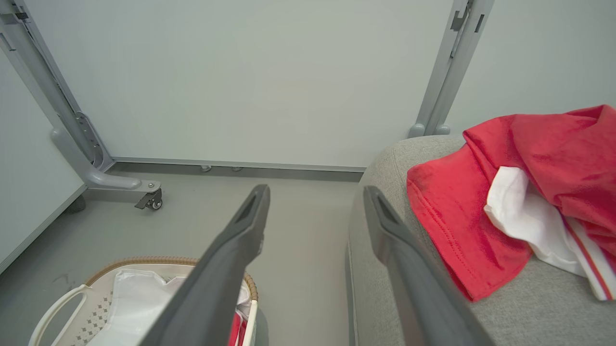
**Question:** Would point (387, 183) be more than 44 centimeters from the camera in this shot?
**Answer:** no

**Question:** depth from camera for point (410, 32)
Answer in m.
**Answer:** 0.507 meters

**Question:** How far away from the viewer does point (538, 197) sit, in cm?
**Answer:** 21.0 centimeters

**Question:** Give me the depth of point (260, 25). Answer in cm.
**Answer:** 50.9 centimeters

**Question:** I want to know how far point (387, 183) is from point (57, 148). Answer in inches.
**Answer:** 30.7 inches

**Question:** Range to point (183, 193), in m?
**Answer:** 0.743 meters

